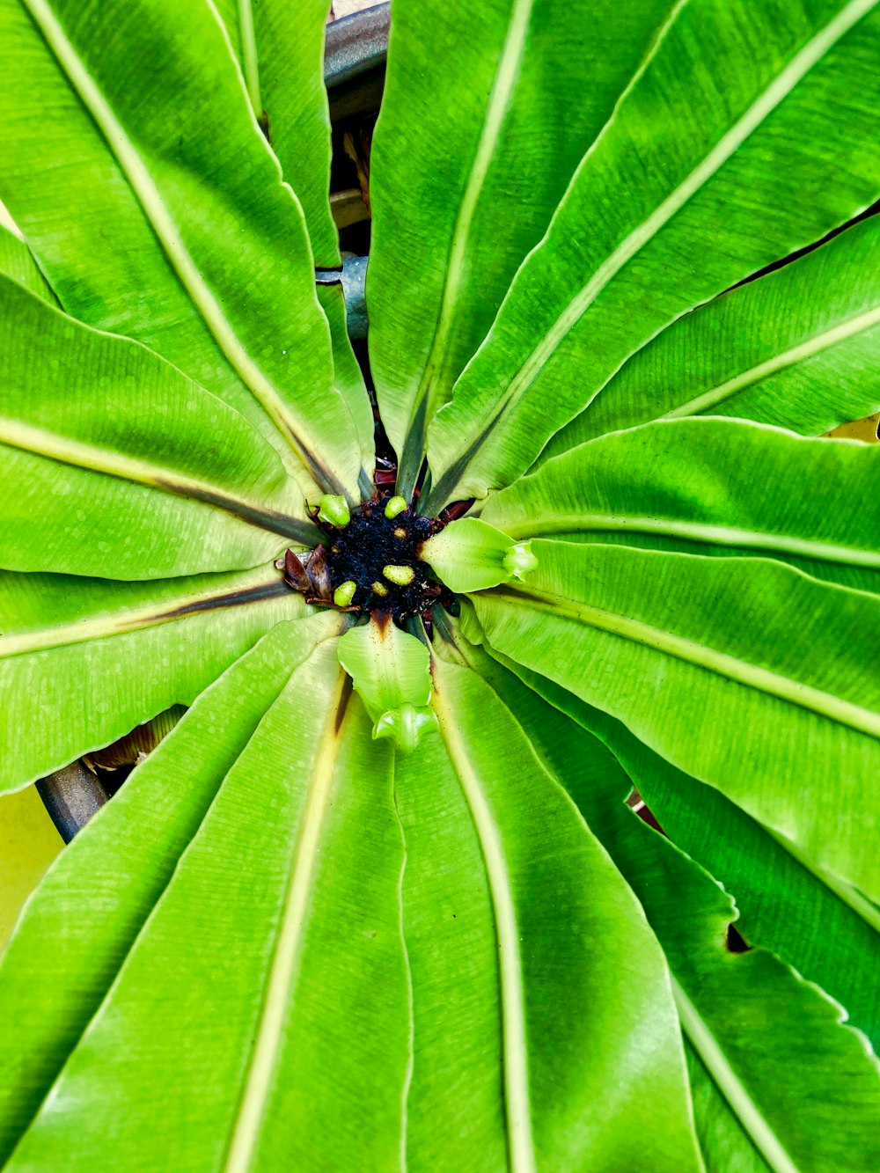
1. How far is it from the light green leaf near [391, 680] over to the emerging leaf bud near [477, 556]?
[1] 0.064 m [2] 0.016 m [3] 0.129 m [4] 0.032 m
[1]
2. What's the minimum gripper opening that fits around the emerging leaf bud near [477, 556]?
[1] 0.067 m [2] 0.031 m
[2]
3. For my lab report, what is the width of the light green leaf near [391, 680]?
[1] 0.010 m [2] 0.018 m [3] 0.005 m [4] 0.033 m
[4]
